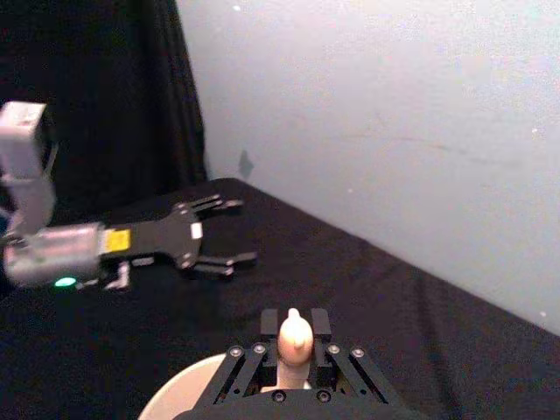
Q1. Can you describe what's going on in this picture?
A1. A black gripper at the bottom edge is holding a pale, rounded-tipped object above something round and whitish that is only partly in view. Another robot arm with an open gripper reaches in from the left over a surface covered in black, with a pale wall behind.

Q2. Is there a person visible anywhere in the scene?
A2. No, I can't see any person here.

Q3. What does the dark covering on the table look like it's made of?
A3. It looks like black fabric.

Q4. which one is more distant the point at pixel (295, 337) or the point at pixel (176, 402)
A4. Farther: the point at pixel (176, 402)

